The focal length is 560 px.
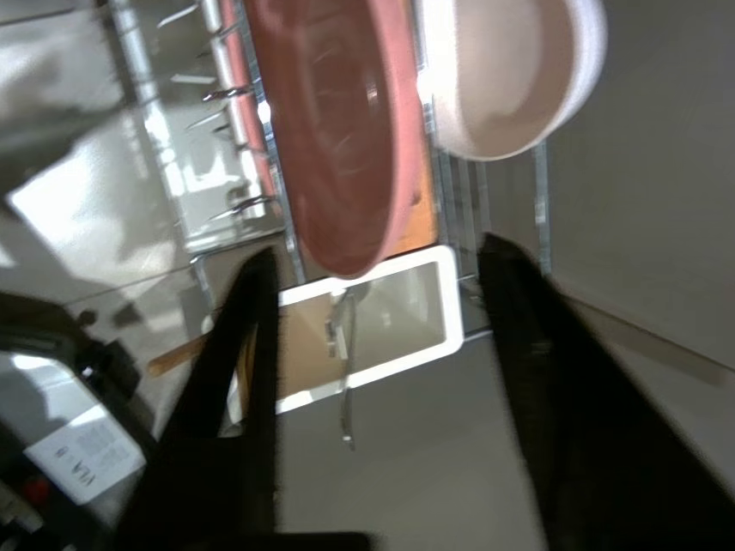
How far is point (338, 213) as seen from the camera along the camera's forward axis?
316 mm

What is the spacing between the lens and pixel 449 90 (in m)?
0.368

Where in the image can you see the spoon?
(346, 360)

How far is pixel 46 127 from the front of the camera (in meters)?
0.742

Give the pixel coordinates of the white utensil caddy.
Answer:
[445, 315]

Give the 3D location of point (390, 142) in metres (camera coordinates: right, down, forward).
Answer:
(0.009, -0.058, 0.247)

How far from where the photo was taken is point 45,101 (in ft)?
2.407

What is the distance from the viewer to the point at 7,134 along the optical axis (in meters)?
0.731

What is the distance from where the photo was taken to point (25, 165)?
74.8 centimetres

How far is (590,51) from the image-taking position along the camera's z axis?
31.1cm

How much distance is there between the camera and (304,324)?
0.355m
